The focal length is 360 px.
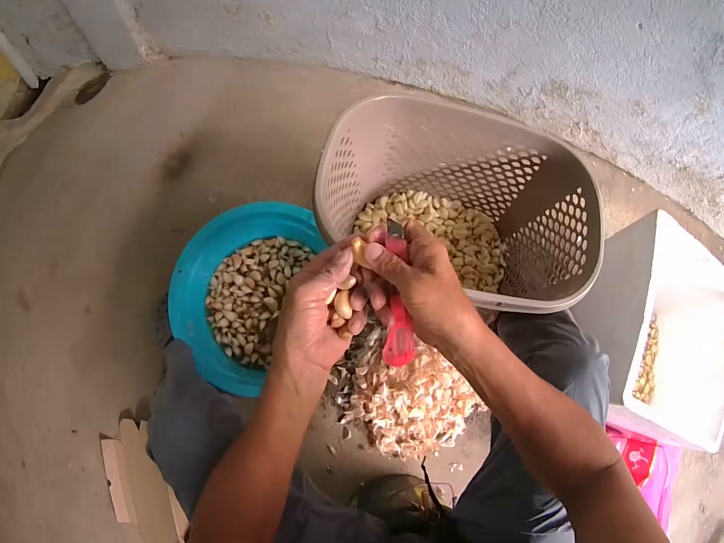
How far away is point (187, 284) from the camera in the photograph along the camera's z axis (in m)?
0.73

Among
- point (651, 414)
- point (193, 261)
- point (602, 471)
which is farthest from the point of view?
point (193, 261)

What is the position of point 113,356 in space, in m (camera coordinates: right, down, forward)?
(-0.752, 0.243, 0.879)

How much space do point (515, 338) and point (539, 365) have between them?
0.19 m

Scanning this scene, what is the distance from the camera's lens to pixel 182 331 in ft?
2.33

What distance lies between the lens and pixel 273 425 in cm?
33.5

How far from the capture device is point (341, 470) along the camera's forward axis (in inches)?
30.70

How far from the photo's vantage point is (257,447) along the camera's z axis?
32.5 cm

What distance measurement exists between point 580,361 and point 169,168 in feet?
3.85

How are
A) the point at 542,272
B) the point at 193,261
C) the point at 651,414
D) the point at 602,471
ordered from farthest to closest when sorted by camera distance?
the point at 193,261 → the point at 542,272 → the point at 651,414 → the point at 602,471

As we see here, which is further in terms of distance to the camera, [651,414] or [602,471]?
[651,414]

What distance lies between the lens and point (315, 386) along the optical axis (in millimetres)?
358

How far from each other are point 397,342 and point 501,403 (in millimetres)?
129

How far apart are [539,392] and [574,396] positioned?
90 mm

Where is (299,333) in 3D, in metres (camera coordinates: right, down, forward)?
(-0.061, 0.060, 0.345)

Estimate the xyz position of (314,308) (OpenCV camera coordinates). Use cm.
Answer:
(-4.6, 3.6, 35.0)

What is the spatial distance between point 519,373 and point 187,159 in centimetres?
108.6

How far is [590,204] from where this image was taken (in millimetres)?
512

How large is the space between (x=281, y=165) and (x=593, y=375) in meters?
0.90

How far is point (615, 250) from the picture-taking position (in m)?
0.67

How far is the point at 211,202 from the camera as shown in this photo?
0.95m

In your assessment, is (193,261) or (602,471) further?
(193,261)

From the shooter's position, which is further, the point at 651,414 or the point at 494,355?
the point at 651,414
